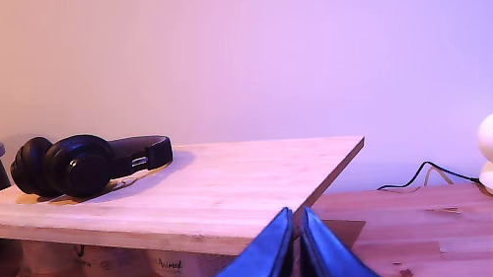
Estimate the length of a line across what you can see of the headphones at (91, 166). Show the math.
Real span ~ 6.9 cm
Edge pixels: (91, 135), (91, 195)
Apparent span = 195 - 135 = 60 px
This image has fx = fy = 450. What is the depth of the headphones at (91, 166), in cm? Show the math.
Depth = focal length * real span / apparent span = 450 * 6.9 / 60 = 51.8 cm
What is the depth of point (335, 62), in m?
0.753
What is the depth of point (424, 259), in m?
0.543
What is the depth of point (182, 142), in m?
0.855
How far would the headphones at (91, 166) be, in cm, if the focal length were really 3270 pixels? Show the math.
Depth = focal length * real span / apparent span = 3270 * 6.9 / 60 = 376.1 cm
